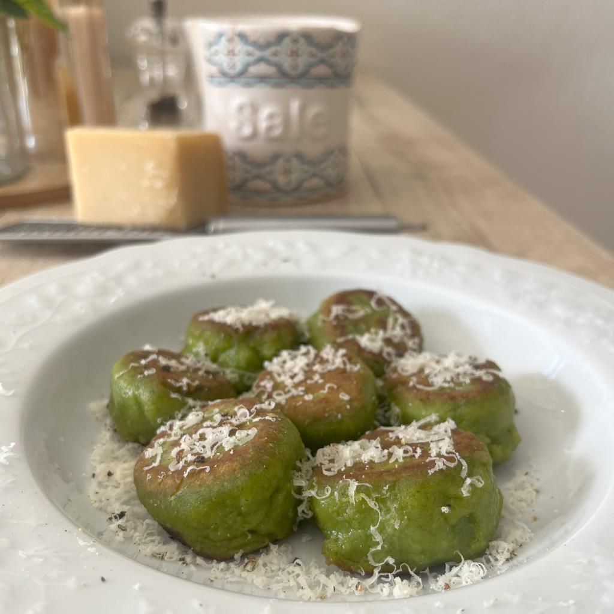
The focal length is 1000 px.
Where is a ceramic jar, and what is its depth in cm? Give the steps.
Position in the image: (278, 101)
Endpoints: (256, 18), (304, 201)
Apparent size = sqrt((304 - 256)^2 + (201 - 18)^2) = 189 px
Real size: about 10.7 cm
Depth = focal length * real size / apparent size = 1000 * 10.7 / 189 = 56.6 cm
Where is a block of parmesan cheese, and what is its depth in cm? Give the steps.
Position in the image: (146, 177)
Endpoints: (70, 171), (225, 183)
Apparent size = sqrt((225 - 70)^2 + (183 - 171)^2) = 155 px
Real size: about 8.2 cm
Depth = focal length * real size / apparent size = 1000 * 8.2 / 155 = 52.9 cm
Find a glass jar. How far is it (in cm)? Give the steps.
Position in the image: (37, 89)
Endpoints: (29, 18), (47, 161)
Apparent size = sqrt((47 - 29)^2 + (161 - 18)^2) = 144 px
Real size: about 9.0 cm
Depth = focal length * real size / apparent size = 1000 * 9.0 / 144 = 62.5 cm
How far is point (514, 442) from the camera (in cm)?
37.1
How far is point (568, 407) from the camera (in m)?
0.376
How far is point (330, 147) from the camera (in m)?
0.584
